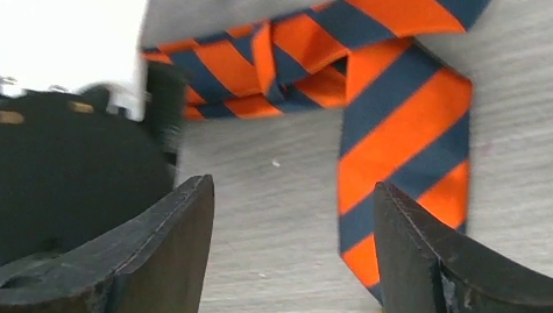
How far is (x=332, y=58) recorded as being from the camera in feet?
0.866

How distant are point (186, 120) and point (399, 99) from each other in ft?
0.515

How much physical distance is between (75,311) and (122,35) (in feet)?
0.478

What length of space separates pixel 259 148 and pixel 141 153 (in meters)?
0.172

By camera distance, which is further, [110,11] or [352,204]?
[352,204]

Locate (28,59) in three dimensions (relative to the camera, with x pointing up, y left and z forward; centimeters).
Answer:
(3.8, 9.7, 20.0)

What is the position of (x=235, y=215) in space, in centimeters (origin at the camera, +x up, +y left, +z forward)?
(-3.9, 2.7, 34.1)

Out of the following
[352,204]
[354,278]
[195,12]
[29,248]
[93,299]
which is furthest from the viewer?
[195,12]

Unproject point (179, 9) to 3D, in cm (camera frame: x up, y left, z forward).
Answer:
(9.7, 6.4, 33.3)

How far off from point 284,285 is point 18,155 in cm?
23.3

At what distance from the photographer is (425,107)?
245mm

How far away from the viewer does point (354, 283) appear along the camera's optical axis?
30.3 centimetres

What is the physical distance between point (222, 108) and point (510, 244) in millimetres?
183

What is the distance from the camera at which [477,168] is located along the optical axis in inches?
9.91

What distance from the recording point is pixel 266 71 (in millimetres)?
289

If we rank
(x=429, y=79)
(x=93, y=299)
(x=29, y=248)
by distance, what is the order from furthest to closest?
(x=429, y=79) → (x=29, y=248) → (x=93, y=299)

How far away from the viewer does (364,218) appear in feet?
0.895

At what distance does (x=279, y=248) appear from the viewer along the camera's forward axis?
32.7 cm

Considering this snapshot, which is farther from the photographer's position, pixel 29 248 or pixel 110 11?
pixel 110 11

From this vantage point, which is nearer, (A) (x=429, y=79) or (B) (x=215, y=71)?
(A) (x=429, y=79)

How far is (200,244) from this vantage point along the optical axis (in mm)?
141

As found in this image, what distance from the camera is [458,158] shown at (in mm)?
247

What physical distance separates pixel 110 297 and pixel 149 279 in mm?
18
